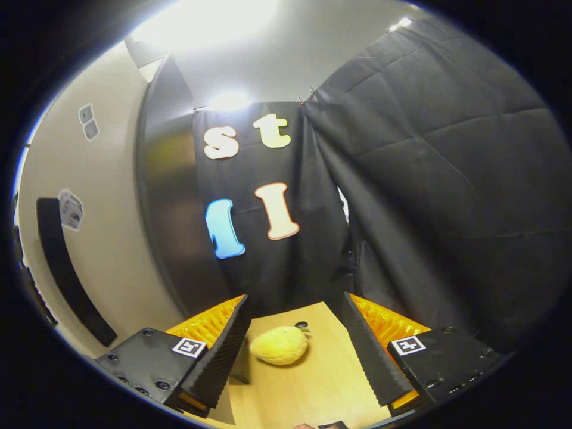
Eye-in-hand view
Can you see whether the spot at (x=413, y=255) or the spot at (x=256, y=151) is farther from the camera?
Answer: The spot at (x=256, y=151).
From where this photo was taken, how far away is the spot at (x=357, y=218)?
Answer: About 0.857 m.
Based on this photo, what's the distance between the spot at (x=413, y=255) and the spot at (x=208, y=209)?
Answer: About 0.894 m.
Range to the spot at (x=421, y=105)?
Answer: About 0.382 m.
